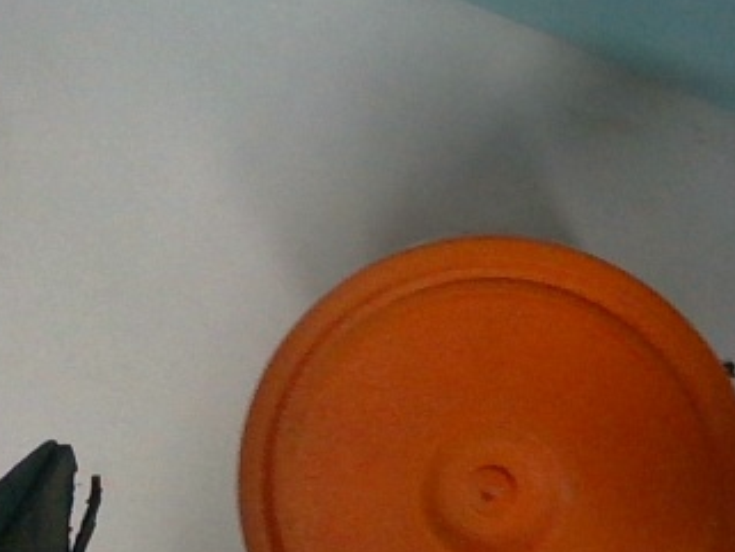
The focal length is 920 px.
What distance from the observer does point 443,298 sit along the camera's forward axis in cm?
8.6

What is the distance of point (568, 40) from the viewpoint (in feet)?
0.502

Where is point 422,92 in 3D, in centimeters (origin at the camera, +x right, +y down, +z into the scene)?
(1.0, -3.2, 16.0)

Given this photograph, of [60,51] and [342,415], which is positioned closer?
[342,415]

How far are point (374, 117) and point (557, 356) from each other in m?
0.086

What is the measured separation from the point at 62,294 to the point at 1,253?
0.014 meters

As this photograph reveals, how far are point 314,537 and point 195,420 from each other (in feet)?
0.266

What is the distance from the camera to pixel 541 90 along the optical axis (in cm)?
15.8

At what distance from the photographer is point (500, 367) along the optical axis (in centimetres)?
8.5

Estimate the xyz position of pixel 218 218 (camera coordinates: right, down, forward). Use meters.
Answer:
(-0.027, -0.010, 0.164)

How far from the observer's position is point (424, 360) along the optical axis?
8.5cm

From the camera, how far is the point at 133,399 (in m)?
0.164

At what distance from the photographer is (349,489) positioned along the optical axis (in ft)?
0.284

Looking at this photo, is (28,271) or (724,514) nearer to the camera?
(724,514)

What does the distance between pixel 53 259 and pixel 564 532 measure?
4.40 inches

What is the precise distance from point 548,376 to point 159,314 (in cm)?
9.6

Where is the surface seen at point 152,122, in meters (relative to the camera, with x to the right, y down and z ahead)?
(-0.039, -0.028, 0.164)

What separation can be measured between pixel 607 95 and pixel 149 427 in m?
0.100

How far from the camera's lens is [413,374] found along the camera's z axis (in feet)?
0.281

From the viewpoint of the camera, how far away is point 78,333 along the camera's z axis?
0.538ft
